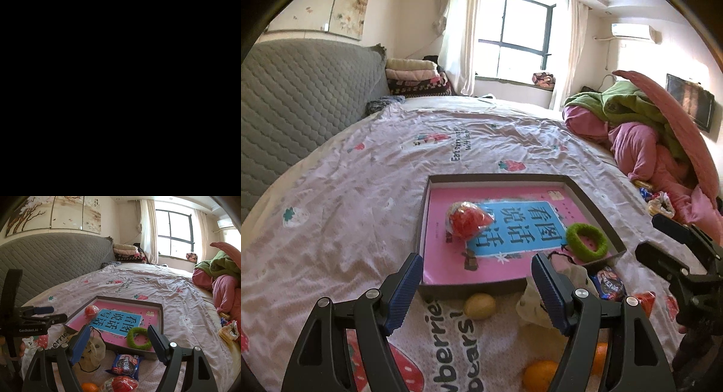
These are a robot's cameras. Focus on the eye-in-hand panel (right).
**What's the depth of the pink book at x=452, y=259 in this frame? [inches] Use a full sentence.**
From the lens, the pink book at x=452, y=259 is about 9.2 in away.

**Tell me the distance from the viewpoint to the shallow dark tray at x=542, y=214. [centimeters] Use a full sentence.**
The range from the camera to the shallow dark tray at x=542, y=214 is 31.8 cm.

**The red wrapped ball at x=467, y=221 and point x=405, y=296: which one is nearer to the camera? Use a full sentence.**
Comparing the red wrapped ball at x=467, y=221 and point x=405, y=296, the smaller distance from the camera belongs to point x=405, y=296.

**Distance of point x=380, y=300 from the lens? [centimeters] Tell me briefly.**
Point x=380, y=300 appears at a camera distance of 6.7 cm.

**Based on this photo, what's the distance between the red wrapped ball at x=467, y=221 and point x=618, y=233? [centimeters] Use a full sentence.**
distance from the red wrapped ball at x=467, y=221 to point x=618, y=233 is roughly 30.1 cm

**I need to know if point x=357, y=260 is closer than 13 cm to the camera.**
no

